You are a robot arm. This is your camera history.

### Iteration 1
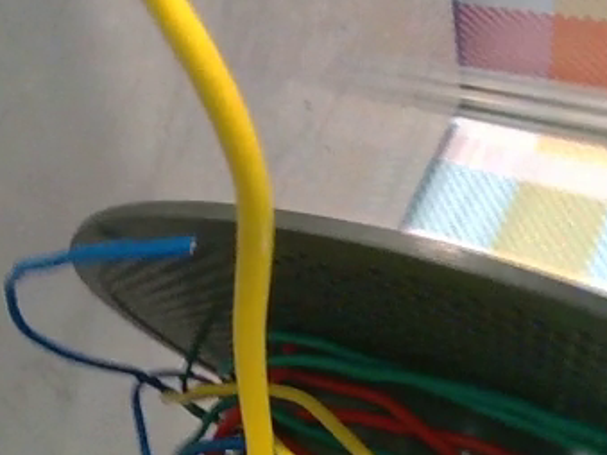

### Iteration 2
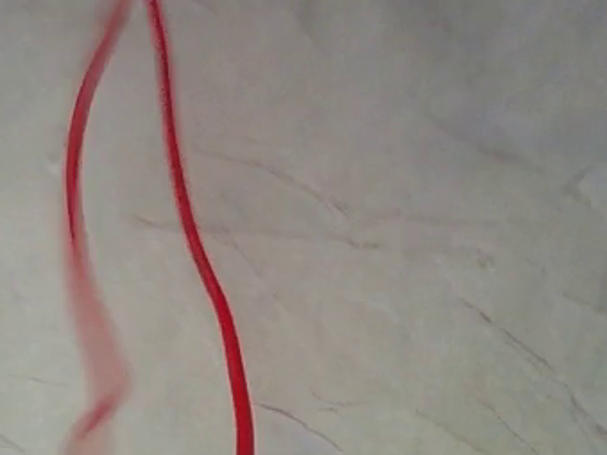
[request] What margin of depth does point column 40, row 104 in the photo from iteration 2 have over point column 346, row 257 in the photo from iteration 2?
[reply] 1.9 in
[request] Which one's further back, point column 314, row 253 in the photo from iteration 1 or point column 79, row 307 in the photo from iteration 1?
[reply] point column 79, row 307 in the photo from iteration 1
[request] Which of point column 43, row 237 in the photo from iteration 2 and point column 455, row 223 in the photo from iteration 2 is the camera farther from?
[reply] point column 43, row 237 in the photo from iteration 2
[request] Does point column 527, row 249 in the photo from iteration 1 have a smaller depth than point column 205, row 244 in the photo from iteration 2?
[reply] no
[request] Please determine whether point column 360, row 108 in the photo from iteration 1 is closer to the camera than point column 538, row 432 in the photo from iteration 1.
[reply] no
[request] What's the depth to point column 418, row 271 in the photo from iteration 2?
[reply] 4.8 in
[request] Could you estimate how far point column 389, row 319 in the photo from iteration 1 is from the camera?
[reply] 5.2 in
